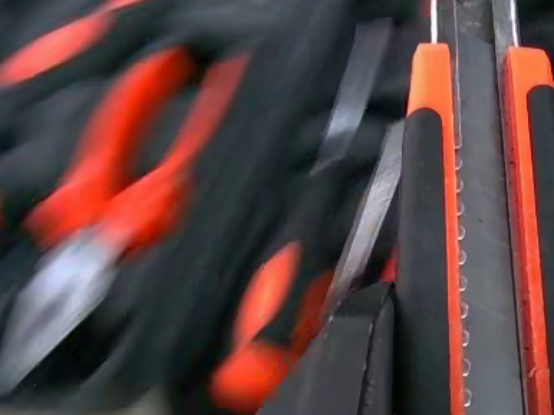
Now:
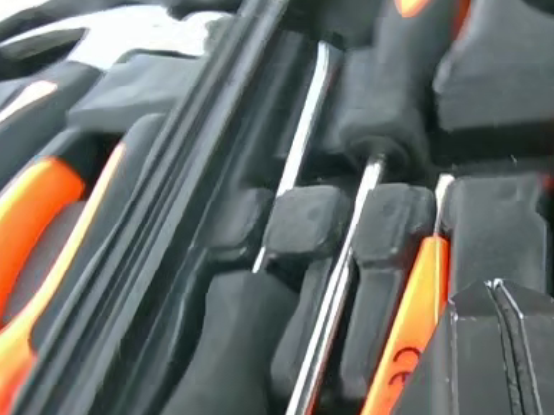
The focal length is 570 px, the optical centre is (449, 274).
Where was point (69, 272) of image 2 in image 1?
[208, 137]
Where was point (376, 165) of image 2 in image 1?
hidden
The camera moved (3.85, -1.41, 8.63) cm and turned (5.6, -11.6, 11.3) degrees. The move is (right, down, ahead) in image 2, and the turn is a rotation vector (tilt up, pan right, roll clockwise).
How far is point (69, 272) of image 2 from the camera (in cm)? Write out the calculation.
Same point in image 1: (208, 137)
Lens distortion: too large to triangulate
Depth: about 12.9 cm
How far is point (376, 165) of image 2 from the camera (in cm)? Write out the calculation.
Same point in image 1: hidden, so can't triangulate
Depth: about 13.7 cm
